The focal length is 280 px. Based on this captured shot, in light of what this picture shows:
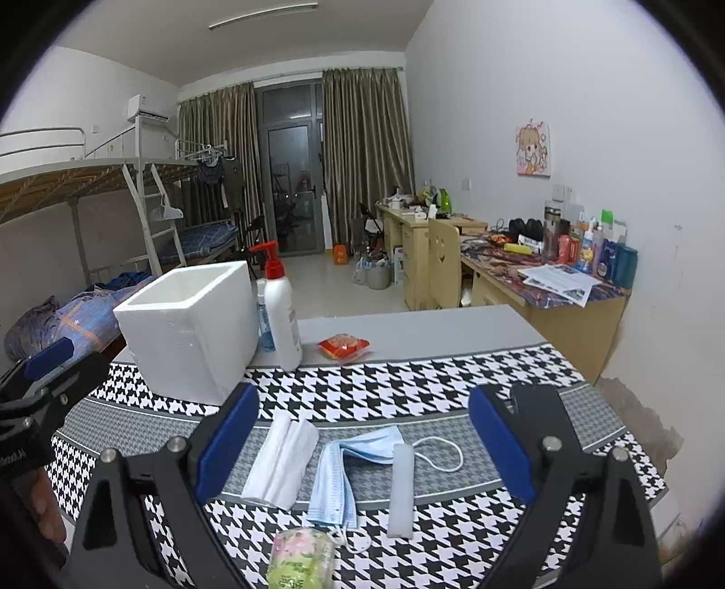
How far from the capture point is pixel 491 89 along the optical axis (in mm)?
1256

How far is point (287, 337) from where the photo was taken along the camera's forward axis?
1.303 feet

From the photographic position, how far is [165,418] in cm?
31.0

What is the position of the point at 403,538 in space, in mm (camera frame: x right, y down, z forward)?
(36, 206, 183)

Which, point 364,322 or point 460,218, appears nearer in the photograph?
point 364,322

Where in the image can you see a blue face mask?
(344, 475)

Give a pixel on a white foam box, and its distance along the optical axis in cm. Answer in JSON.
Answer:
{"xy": [190, 326], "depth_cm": 28.3}

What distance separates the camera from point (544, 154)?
3.318ft

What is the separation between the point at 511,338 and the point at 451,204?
7.299 ft

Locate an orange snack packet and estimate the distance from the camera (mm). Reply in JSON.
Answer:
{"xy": [344, 346], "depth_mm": 434}

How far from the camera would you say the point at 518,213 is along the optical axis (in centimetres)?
137.8

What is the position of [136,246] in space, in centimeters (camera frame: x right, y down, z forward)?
(-260.2, -71.0, 234.3)

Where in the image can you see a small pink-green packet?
[301,562]

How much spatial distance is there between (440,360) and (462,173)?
213.5 cm

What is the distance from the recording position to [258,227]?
8.934 ft

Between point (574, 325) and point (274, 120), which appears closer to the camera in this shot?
point (574, 325)

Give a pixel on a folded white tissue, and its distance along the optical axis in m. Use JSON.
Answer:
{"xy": [281, 462], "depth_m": 0.249}

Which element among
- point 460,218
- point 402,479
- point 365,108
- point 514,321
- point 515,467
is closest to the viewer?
point 515,467

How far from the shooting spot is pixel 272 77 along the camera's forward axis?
2713 millimetres

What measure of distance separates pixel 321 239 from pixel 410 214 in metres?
2.088

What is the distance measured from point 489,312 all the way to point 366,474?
0.444 m

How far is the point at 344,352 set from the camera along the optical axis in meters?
0.426
